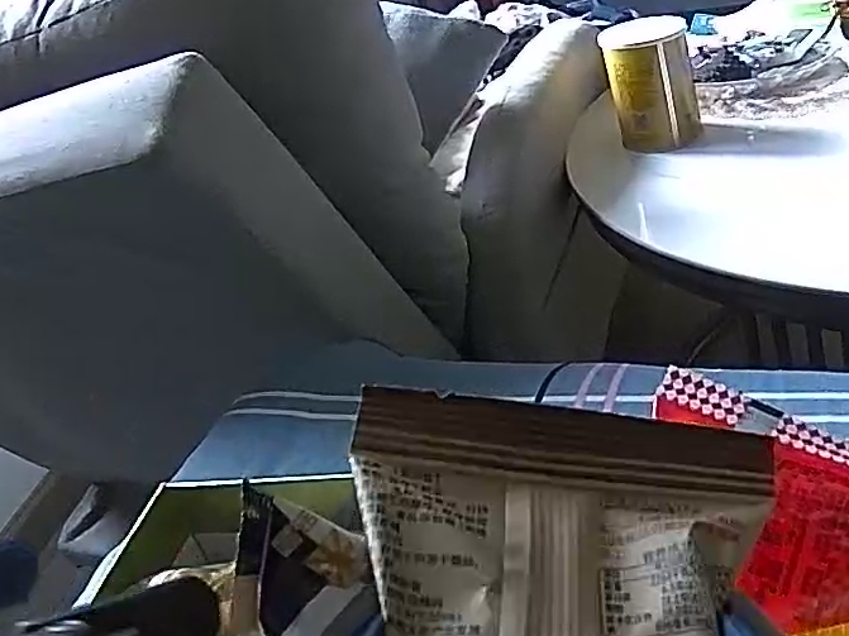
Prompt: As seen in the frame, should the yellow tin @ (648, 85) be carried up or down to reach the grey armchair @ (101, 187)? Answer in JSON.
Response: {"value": "down"}

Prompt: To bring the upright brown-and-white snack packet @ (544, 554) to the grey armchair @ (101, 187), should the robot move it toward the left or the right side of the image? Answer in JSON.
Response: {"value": "left"}

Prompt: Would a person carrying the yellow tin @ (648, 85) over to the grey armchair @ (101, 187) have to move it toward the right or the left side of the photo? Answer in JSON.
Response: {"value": "left"}

